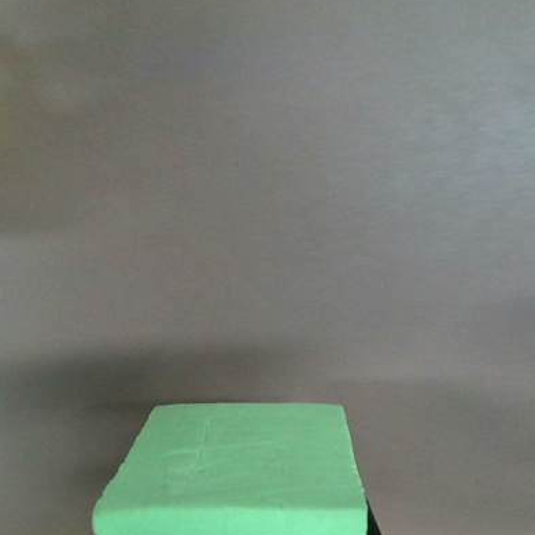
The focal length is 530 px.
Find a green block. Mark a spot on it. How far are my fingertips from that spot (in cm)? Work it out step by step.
Where the fingertips would meet: at (250, 516), depth ~ 16.4 cm
Green block: at (232, 513), depth ~ 11.2 cm
Ahead = object depth - fingertip depth = 11.2 - 16.4 = -5.2 cm
Right of the fingertips ~ 0.0 cm
Down from the fingertips ~ -1.9 cm
Total distance = sqrt(ahead**2 + right**2 + down**2) = sqrt((-5.2)**2 + 0.0**2 + (-1.9)**2) = 5.5 cm
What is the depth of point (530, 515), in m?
0.260
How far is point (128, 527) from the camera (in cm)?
11.4
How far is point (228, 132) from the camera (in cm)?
25.0
